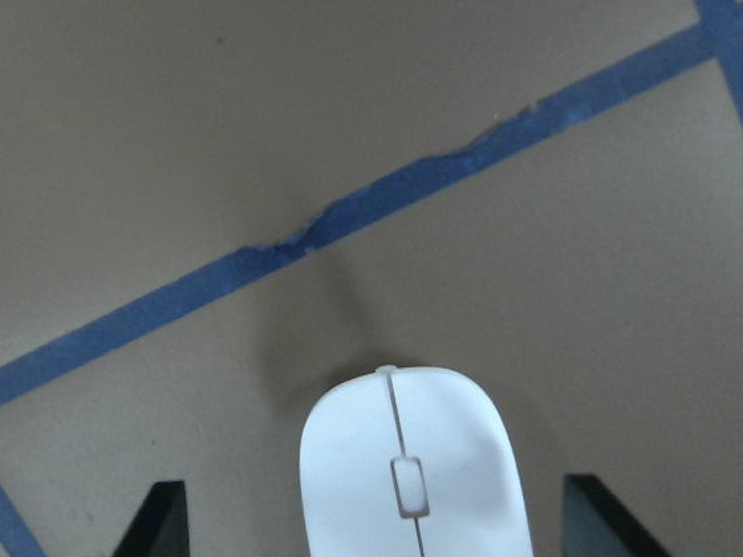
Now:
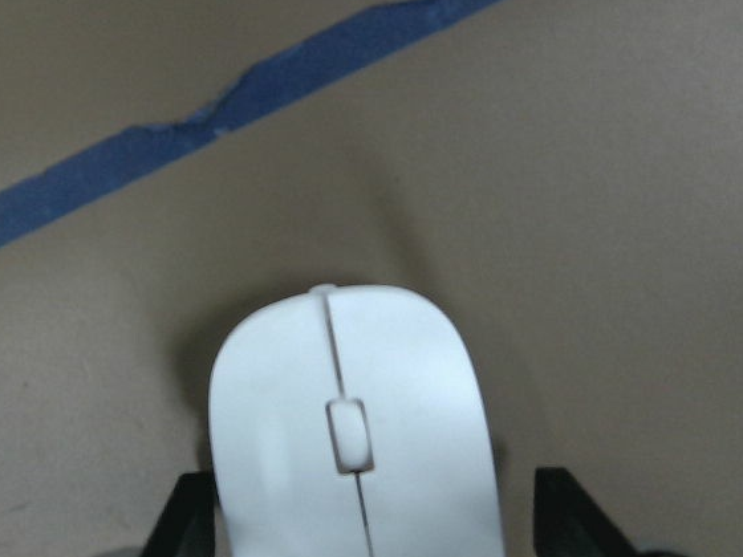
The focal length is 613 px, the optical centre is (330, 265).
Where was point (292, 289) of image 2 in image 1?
[363, 369]
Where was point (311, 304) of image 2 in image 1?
[378, 381]
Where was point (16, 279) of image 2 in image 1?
[152, 360]
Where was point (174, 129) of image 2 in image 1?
[275, 248]
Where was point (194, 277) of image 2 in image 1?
[286, 359]
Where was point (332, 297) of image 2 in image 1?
[394, 376]
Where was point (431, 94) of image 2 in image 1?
[469, 220]
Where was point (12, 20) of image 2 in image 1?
[162, 173]
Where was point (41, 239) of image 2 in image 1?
[173, 330]
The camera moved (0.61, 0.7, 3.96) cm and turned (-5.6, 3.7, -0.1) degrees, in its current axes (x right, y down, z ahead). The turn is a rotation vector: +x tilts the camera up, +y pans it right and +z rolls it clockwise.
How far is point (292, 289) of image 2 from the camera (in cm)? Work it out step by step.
Match in image 1: (363, 369)
Lens distortion: small
Without the rotation = (363, 369) rotated by (5.6, -3.7, 0.1) degrees = (323, 308)
Disparity in x = 323 - 292 = 31 px
Pixels from centre = 323 - 330 = -7 px
Depth = (focal length * move right - pixels from centre * move ahead) / disparity = (613 * 0.61 - (-7) * 3.96) / 31 = (373.93 - (-27.72)) / 31 = 401.65 / 31 = 13.0 cm
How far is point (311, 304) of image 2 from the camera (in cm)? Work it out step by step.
Match in image 1: (378, 381)
Lens distortion: small
Without the rotation = (378, 381) rotated by (5.6, -3.7, 0.1) degrees = (338, 320)
Disparity in x = 338 - 311 = 27 px
Pixels from centre = 338 - 330 = 8 px
Depth = (focal length * move right - pixels from centre * move ahead) / disparity = (613 * 0.61 - 8 * 3.96) / 27 = (373.93 - 31.68) / 27 = 342.25 / 27 = 12.7 cm
